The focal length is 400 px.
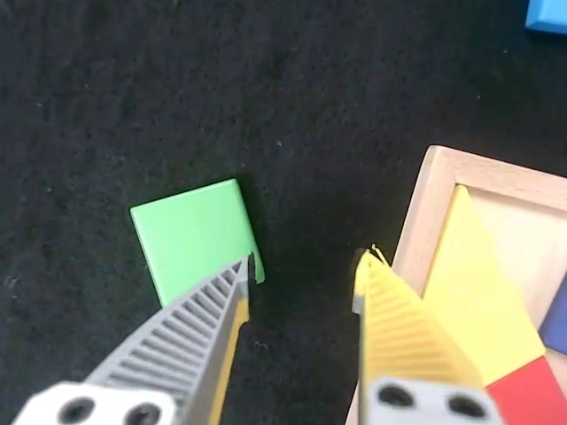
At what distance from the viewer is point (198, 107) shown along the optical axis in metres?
0.131

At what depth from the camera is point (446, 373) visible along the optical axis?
0.083m

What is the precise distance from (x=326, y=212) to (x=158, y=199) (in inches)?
2.24

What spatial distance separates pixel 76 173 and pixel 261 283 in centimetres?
7.2

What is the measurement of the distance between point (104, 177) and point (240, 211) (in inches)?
1.85

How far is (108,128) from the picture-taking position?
131 millimetres

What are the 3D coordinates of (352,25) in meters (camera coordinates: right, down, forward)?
(0.025, -0.058, 0.129)

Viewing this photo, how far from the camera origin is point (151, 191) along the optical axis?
13.5 cm

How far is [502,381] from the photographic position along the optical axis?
0.139m

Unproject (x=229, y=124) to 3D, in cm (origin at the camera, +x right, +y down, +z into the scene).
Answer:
(-1.4, -2.7, 13.2)

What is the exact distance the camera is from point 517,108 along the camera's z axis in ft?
0.440

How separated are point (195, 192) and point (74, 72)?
54 mm

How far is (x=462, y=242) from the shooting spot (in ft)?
0.443

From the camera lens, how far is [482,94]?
0.133 metres

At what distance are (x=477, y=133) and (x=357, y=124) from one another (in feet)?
0.133

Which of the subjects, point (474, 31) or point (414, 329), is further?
point (474, 31)

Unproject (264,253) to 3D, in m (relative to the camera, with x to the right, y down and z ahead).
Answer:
(-0.003, 0.016, 0.139)

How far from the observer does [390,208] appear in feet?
0.453

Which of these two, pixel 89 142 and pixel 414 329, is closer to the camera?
pixel 414 329

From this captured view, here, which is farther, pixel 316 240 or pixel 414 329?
pixel 316 240

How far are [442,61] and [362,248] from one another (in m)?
0.066
